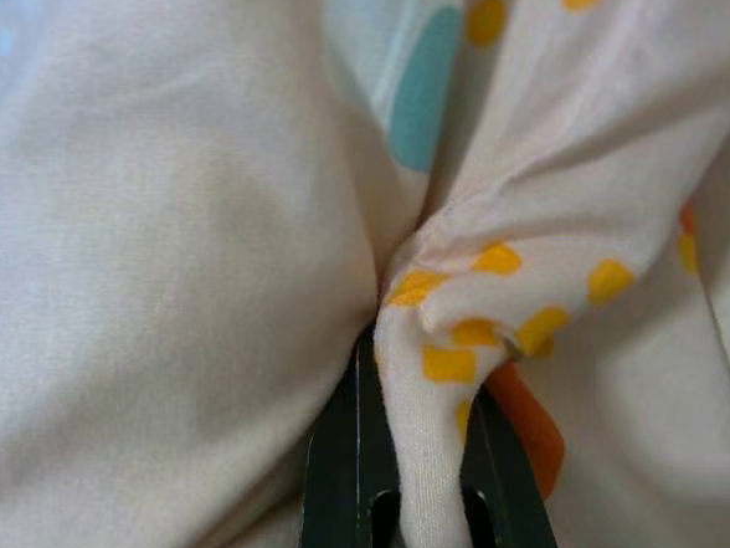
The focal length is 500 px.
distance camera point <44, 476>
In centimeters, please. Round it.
Estimated at 7 cm.
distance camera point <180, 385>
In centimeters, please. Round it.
Estimated at 7 cm.
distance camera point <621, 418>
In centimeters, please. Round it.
Estimated at 9 cm.
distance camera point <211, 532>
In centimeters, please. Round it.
Estimated at 7 cm.
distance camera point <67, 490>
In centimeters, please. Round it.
Estimated at 7 cm.
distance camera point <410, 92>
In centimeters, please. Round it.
Estimated at 8 cm.
